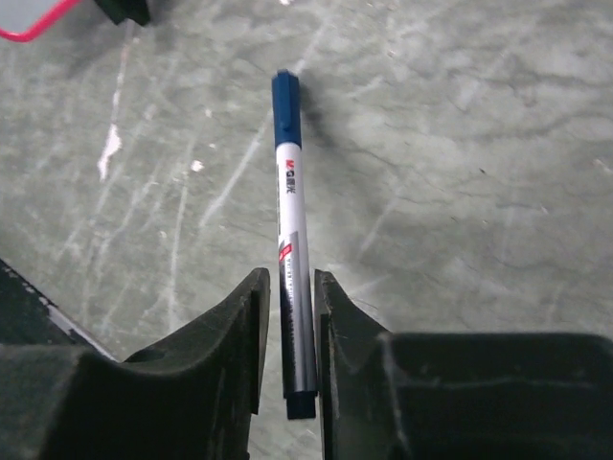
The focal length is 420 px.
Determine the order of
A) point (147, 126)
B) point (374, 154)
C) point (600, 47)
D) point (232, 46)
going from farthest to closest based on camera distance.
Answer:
point (147, 126), point (232, 46), point (374, 154), point (600, 47)

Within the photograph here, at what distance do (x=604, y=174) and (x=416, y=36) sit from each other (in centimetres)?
8.3

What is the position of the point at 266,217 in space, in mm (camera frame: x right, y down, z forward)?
(-19, -6, 198)

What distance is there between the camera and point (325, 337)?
0.358 ft

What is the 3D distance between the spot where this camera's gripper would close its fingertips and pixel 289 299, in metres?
0.016

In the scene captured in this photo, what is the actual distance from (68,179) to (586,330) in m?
0.313

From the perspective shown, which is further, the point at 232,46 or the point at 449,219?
the point at 232,46

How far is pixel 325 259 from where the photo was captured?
7.14 inches

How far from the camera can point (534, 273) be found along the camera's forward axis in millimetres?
138

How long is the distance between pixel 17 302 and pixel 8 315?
0.071 feet

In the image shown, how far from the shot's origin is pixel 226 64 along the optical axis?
211mm

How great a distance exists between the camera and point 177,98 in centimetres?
23.2

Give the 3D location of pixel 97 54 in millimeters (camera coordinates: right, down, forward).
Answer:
(-139, -117, 274)

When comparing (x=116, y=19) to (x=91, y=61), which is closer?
(x=116, y=19)

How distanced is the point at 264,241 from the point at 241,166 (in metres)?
0.040

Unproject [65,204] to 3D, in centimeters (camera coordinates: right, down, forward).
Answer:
(-17.2, -1.8, 29.7)

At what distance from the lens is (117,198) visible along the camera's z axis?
10.36 inches

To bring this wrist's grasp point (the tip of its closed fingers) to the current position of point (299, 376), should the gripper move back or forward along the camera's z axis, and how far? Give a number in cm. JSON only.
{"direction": "back", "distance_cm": 2.8}

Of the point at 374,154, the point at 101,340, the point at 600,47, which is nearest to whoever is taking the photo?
the point at 600,47

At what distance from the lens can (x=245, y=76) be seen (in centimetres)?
20.5

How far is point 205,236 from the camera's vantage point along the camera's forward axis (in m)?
0.221

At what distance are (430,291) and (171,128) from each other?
16.6cm

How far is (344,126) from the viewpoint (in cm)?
17.6

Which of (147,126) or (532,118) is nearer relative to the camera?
(532,118)

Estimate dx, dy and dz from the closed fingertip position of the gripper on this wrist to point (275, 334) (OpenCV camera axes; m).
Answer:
(-0.010, 0.031, 0.046)

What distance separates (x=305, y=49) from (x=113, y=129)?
14.7 cm

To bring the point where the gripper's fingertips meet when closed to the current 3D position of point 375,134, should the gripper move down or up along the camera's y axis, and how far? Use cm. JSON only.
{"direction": "up", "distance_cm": 5.7}
